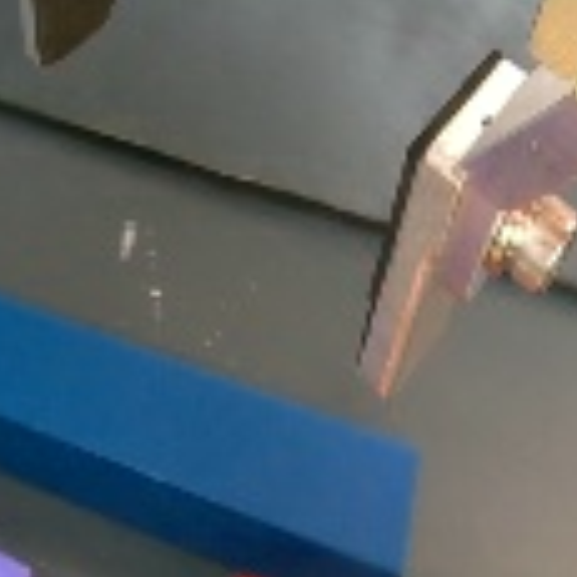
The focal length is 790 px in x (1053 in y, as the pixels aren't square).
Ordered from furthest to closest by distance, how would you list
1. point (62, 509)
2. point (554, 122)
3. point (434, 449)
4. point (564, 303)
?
point (564, 303)
point (434, 449)
point (62, 509)
point (554, 122)

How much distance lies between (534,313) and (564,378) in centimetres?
2.7

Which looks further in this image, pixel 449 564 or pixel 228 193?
pixel 228 193

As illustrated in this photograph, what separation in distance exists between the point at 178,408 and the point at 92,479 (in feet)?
0.12

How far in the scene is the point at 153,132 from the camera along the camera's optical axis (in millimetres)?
381

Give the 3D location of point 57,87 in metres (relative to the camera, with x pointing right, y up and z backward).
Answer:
(-0.116, 0.076, -0.385)

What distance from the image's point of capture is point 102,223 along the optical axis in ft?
1.20

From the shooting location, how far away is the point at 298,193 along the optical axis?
1.235ft

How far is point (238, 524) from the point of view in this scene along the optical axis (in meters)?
0.27

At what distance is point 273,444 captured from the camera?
0.913ft

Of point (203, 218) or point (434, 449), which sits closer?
point (434, 449)

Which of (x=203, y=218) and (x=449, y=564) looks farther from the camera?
(x=203, y=218)

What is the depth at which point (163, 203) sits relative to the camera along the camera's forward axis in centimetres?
37.6

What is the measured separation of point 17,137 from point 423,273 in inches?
11.99

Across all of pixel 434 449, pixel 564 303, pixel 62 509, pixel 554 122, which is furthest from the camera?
pixel 564 303

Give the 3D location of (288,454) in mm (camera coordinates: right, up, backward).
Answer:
(-1, -43, -277)

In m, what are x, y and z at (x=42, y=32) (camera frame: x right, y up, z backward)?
(-0.057, 0.044, -0.176)

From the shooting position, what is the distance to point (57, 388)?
0.28 m

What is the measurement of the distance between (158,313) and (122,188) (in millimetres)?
61

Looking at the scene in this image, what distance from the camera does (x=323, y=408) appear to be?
1.086ft

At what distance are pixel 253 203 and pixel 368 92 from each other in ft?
0.21

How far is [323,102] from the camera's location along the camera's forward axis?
37.1 cm

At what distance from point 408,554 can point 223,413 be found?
0.272 ft
